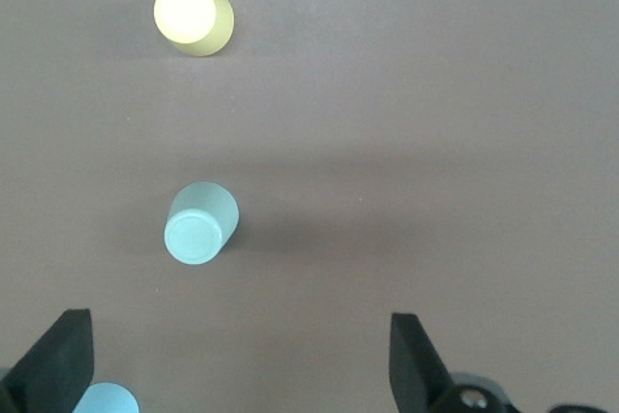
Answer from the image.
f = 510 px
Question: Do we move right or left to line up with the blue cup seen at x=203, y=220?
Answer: left

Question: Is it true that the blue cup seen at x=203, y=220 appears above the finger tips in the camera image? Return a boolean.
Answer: true

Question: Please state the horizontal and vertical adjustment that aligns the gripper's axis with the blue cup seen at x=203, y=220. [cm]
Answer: left 6.0 and down 5.3

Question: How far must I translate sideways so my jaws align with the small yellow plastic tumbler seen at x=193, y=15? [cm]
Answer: left 6.4

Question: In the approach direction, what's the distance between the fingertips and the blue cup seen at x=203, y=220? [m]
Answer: 0.317

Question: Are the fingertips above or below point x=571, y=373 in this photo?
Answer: above

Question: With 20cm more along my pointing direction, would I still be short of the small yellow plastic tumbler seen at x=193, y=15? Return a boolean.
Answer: true

